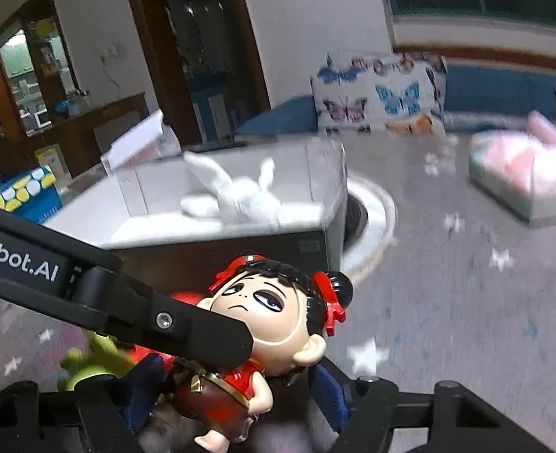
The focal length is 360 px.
between point 154,234 and point 408,232 which is further from camera
point 154,234
Which one is more in the foreground, point 486,91 or point 276,24?
point 486,91
distance camera point 160,82
Give it in m.
2.44 meters
